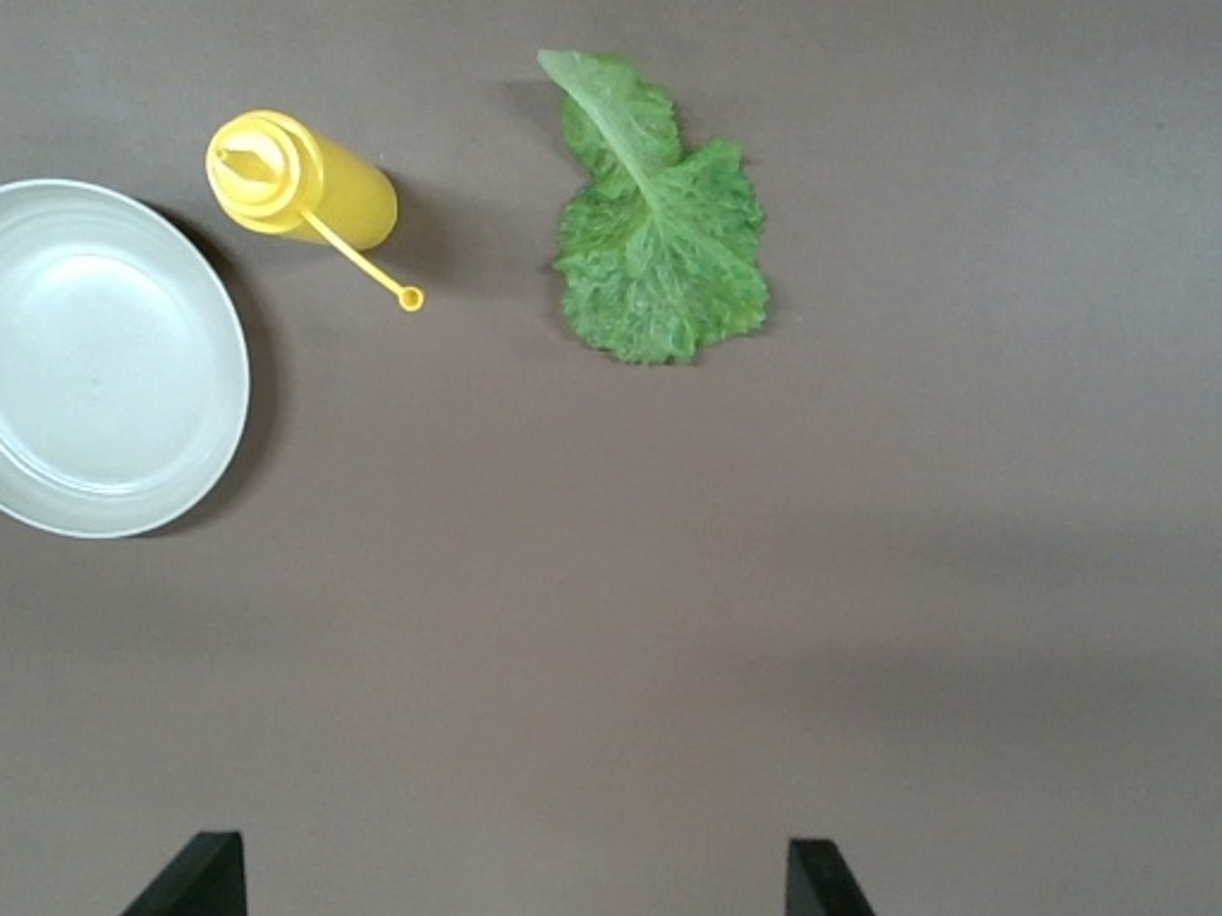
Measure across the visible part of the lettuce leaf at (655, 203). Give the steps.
Physical size ~ 14.2 cm
Endpoints: (646, 83), (668, 362)
Size in pixels = sqrt((668 - 646)**2 + (362 - 83)**2) = 280 px
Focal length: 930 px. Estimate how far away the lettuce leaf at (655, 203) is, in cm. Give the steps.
Distance = focal length * physical size / size in pixels = 930 * 14.2 / 280 = 47.2 cm
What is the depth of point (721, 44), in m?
0.480
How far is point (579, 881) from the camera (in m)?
0.604
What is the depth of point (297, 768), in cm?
59.5
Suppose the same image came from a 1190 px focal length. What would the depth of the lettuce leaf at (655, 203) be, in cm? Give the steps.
Distance = focal length * physical size / size in pixels = 1190 * 14.2 / 280 = 60.4 cm
